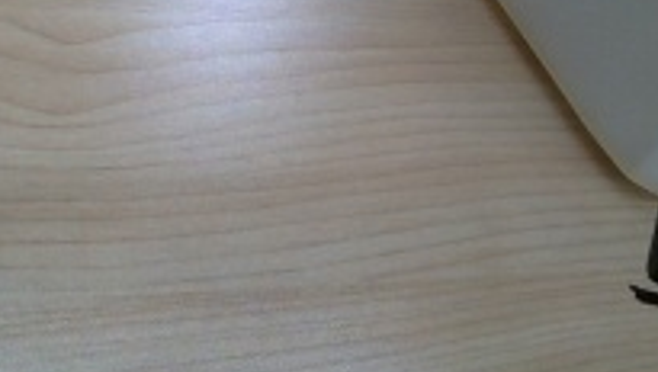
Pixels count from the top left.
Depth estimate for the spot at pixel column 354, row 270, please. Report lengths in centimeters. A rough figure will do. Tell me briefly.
Depth: 15 centimetres.

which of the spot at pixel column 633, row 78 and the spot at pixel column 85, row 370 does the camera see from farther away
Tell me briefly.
The spot at pixel column 633, row 78 is more distant.

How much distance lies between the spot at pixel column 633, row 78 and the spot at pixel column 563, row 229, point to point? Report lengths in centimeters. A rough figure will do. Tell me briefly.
Roughly 4 centimetres.

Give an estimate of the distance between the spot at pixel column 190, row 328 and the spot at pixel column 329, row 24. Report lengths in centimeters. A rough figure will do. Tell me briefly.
I get 11 centimetres.

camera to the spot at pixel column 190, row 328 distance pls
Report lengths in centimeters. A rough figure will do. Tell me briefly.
13 centimetres.

